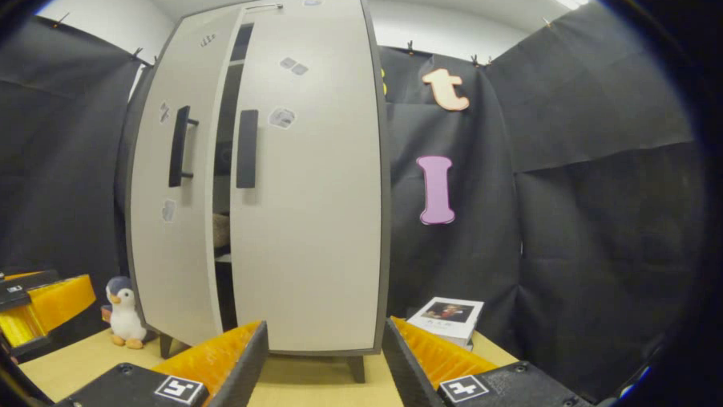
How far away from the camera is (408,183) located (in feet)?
3.14

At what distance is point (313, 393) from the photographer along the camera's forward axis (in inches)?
14.38

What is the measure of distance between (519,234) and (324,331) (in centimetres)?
97.5

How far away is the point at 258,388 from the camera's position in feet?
1.17

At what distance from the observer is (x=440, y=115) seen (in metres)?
1.00

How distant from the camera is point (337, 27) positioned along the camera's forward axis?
0.43m

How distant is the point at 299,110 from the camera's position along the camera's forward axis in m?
0.40

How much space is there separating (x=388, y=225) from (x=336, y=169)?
13.6 cm

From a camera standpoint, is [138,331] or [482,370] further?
[138,331]

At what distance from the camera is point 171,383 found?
0.159ft

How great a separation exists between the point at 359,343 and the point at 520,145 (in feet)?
3.44

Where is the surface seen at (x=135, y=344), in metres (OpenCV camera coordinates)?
(-0.545, 0.397, 0.349)

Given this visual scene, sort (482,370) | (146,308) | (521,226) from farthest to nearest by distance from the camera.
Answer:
(521,226)
(146,308)
(482,370)

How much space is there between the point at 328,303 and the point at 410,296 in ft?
2.13

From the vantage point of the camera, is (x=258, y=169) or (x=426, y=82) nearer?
(x=258, y=169)

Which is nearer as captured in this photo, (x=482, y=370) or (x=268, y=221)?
(x=482, y=370)

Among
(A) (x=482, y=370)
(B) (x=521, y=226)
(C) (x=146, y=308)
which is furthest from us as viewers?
(B) (x=521, y=226)

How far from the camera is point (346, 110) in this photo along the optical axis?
0.42 m

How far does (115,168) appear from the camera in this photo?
1.814ft

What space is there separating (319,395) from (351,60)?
0.74 metres

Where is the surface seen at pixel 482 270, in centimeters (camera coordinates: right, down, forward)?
(53.5, 30.9, 98.6)

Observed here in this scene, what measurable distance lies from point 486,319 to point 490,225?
49.0 cm

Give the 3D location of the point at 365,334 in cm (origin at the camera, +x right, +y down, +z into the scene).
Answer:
(1.6, 26.4, 40.6)
